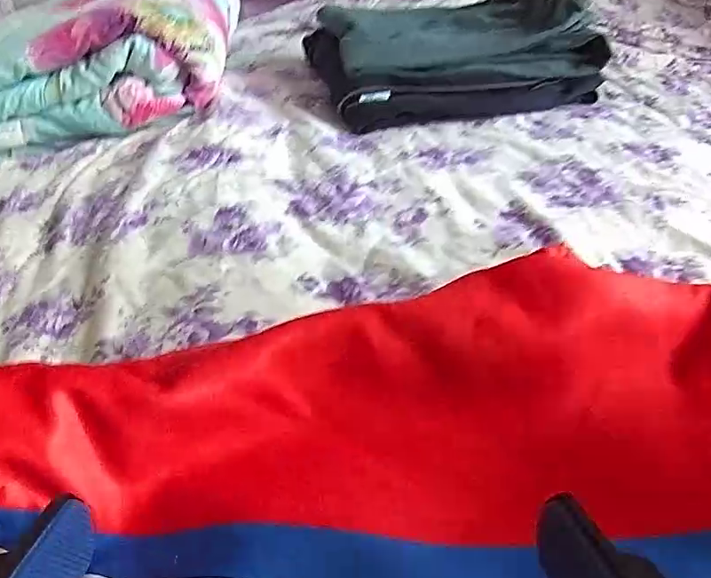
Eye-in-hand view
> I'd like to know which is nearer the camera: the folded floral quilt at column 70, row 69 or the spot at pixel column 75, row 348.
The spot at pixel column 75, row 348.
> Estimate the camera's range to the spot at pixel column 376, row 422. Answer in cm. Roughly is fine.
Roughly 16 cm.
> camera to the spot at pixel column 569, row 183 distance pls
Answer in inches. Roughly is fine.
Roughly 13 in.
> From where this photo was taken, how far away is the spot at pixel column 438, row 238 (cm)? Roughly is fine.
Roughly 29 cm.
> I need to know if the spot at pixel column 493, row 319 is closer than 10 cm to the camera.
Nope.
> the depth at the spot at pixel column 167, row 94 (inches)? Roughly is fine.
Roughly 17 in.
